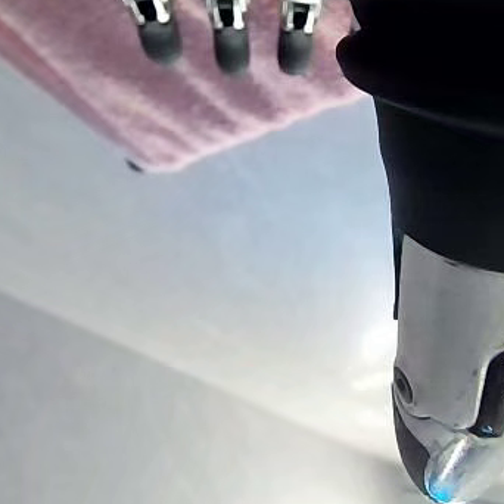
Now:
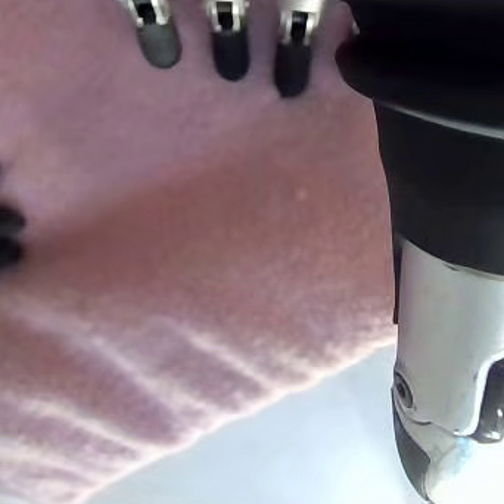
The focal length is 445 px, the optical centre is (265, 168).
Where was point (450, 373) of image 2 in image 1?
on the gripper
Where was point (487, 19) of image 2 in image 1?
on the gripper
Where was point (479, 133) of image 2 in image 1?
on the gripper
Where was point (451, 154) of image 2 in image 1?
on the gripper
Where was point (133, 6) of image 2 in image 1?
on the gripper
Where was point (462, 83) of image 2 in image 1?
on the gripper
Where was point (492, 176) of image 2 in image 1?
on the gripper
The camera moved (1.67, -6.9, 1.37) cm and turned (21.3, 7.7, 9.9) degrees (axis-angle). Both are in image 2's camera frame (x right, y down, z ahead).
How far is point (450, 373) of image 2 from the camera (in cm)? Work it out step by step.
Match in image 1: it moves with the camera, so can't triangulate
Estimated depth ~ 9.6 cm
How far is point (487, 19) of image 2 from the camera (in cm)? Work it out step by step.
Match in image 1: it moves with the camera, so can't triangulate
Estimated depth ~ 5.8 cm
